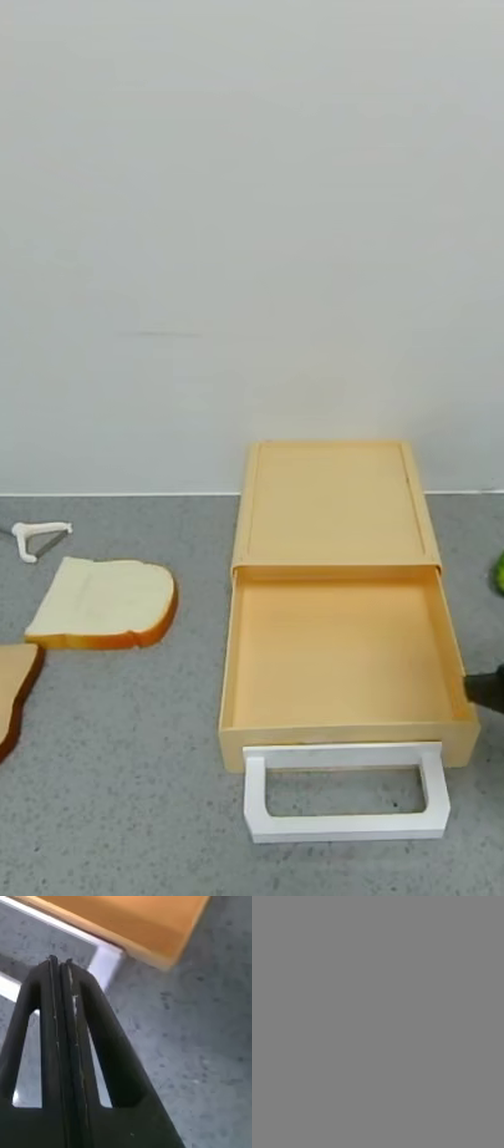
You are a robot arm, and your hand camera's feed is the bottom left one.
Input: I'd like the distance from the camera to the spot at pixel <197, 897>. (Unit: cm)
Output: 26.7 cm
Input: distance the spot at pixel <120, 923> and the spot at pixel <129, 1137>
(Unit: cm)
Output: 21.5 cm
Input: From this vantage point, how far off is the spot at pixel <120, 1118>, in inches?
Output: 2.9 in
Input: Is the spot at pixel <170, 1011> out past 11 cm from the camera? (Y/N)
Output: Y
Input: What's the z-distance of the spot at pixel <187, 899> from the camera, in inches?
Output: 10.6 in
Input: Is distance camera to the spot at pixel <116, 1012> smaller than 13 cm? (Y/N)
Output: N
